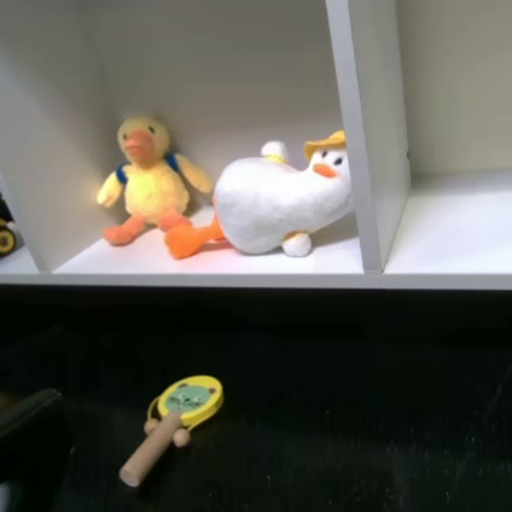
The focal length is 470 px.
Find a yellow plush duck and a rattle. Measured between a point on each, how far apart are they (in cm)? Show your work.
Yellow plush duck: pixel (157, 196), depth ≈ 47.1 cm
Rattle: pixel (188, 404), depth ≈ 34.4 cm
Offset in the image plane ≈ 18.1 cm
Depth offset = 47.1 - 34.4 = 12.7 cm
Distance = √(offset in the image plane² + depth offset²) = √(18.1² + 12.7²) = 22.1 cm
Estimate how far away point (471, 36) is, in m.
0.403
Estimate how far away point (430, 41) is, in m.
0.414
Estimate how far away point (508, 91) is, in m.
0.416
